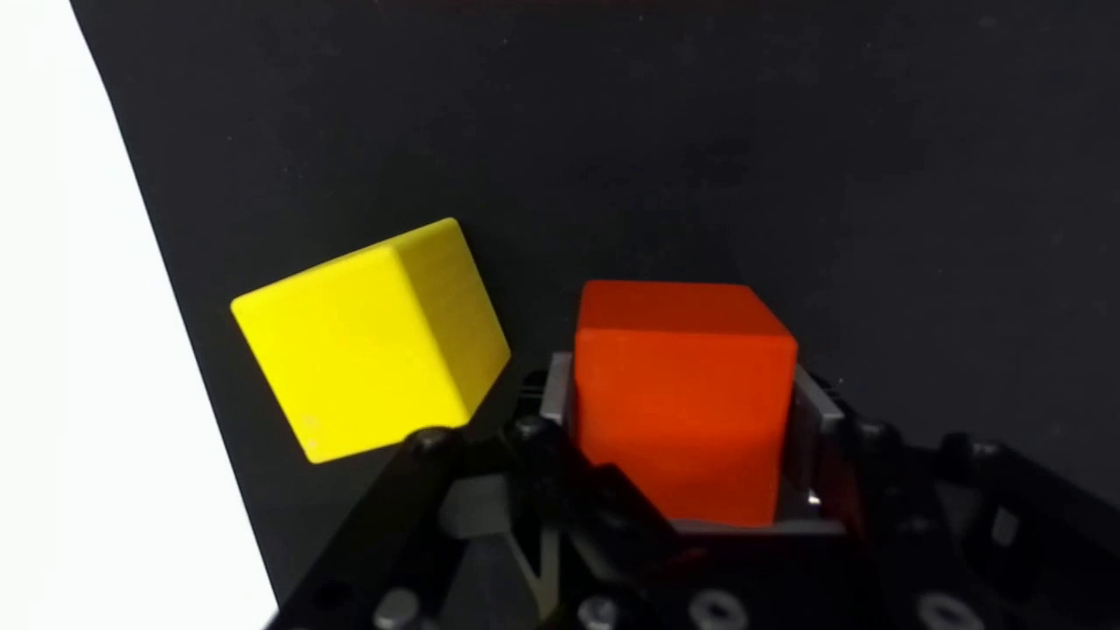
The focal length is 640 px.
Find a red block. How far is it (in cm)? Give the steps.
Position in the image: (686, 348)
Opposite edges: (577, 388), (786, 410)
Span in the image = √((786 − 577)² + (410 − 388)²) = 210 px
Physical span ≈ 4.9 cm
Distance from the camera = focal length × physical span / span in the image = 640 × 4.9 / 210 = 14.9 cm
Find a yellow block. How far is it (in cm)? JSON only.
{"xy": [371, 331], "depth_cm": 16.5}
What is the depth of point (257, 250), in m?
0.22
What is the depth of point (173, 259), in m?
0.23
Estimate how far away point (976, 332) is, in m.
0.19
